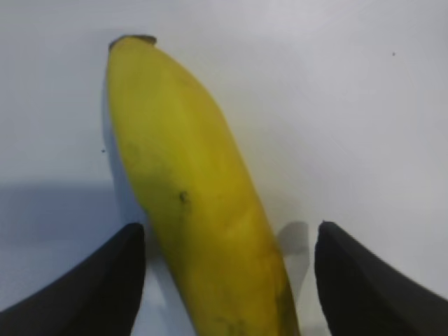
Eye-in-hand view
<question>alignment move for the banana?</question>
<answer>left 1.2 cm / up 4.1 cm</answer>
